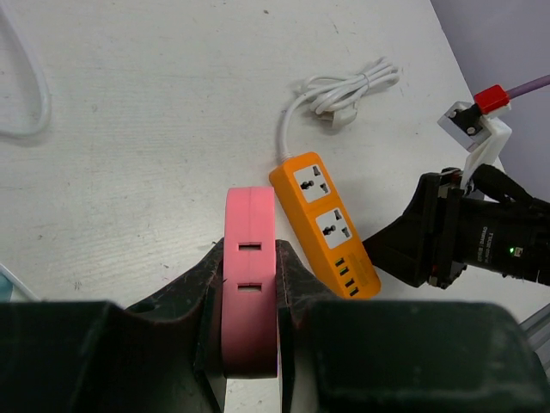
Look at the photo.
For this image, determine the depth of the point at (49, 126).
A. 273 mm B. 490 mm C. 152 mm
A
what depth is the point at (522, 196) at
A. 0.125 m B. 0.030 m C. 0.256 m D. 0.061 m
C
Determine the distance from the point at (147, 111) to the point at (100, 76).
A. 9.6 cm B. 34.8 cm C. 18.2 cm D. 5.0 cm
D
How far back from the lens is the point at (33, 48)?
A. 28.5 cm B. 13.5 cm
A
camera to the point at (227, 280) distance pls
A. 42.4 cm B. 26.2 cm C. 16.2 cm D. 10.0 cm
D
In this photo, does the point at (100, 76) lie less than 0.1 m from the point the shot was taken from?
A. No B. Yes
A
